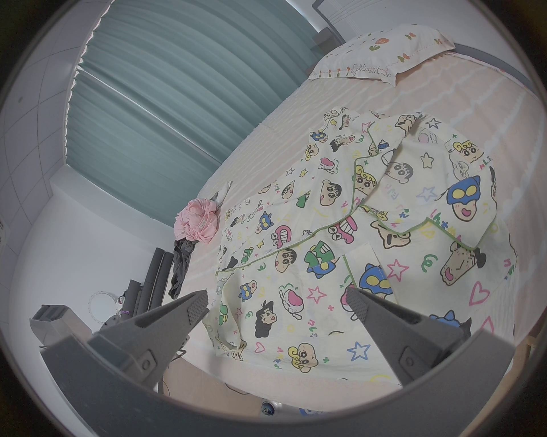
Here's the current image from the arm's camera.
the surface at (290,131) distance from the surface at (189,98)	1298 millimeters
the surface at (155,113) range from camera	1065 millimeters
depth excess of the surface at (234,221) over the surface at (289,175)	85 millimeters
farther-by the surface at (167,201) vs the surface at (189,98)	855 millimeters
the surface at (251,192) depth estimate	492 millimeters
